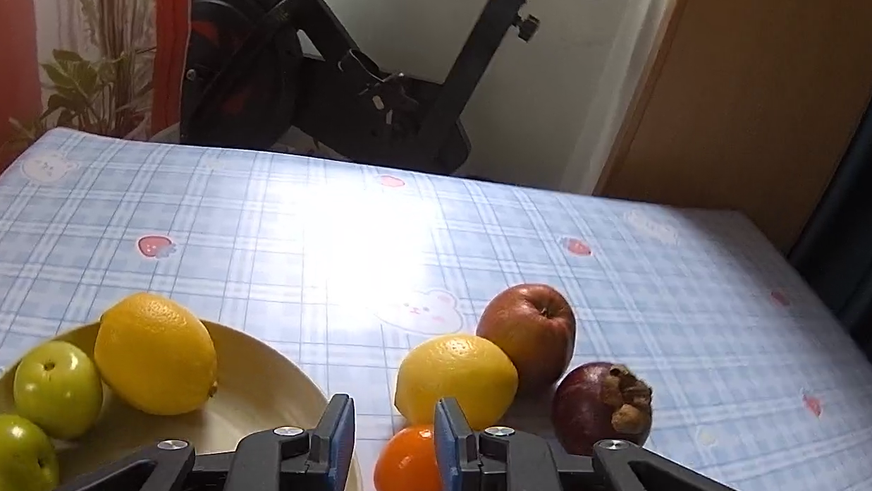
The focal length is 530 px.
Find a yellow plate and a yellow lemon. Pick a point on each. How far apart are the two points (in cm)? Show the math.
Yellow plate: at (262, 392), depth ~ 26.4 cm
Yellow lemon: at (462, 367), depth ~ 25.3 cm
Offset across the image ~ 10.3 cm
Depth offset = 26.4 - 25.3 = 1.1 cm
Total distance = sqrt(offset across the image**2 + depth offset**2) = sqrt(10.3**2 + 1.1**2) = 10.4 cm
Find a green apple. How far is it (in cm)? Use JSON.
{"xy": [58, 392], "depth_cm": 20.3}
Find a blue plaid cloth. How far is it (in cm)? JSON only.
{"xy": [340, 265], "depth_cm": 37.5}
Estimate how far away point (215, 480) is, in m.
0.090
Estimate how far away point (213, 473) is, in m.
0.090
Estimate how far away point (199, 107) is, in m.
1.167
